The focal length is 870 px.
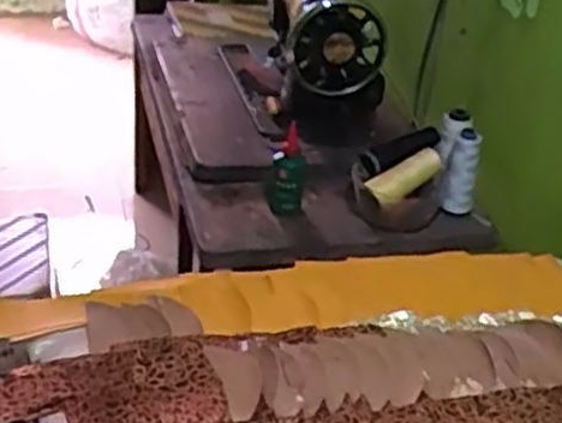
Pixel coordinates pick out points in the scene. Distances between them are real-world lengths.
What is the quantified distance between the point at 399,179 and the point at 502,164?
0.23 m

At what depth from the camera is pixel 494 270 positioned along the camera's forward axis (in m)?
0.99

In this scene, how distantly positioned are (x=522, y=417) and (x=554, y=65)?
503mm

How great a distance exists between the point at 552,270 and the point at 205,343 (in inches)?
16.70

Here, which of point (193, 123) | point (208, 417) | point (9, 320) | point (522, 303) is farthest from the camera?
point (193, 123)

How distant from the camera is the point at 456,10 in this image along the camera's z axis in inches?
51.81

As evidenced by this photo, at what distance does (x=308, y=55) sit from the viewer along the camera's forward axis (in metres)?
1.23

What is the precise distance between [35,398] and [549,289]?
56.6 cm

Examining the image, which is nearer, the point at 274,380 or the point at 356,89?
the point at 274,380

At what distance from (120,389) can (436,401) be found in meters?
0.29

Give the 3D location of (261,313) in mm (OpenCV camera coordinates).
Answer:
(-20, 104, 898)

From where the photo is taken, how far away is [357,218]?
44.61 inches

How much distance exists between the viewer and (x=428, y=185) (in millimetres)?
1129

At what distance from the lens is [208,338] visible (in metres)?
0.86

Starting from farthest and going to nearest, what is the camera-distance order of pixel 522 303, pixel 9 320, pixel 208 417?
pixel 522 303
pixel 9 320
pixel 208 417

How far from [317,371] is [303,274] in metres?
0.15

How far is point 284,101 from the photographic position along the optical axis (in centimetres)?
135.4

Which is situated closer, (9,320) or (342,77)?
(9,320)

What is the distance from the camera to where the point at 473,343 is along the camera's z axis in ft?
2.90

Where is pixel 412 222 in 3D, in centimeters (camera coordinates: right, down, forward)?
(17.4, 1.5, 113.9)

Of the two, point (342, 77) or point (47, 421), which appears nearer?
point (47, 421)

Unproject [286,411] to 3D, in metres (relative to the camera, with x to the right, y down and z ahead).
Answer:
(0.005, 0.181, 0.794)

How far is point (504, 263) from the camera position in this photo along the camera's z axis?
3.283 ft
